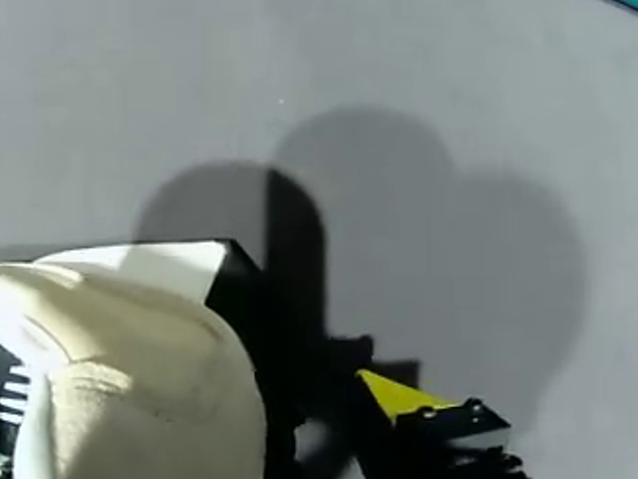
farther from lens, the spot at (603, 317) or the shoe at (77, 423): The spot at (603, 317)
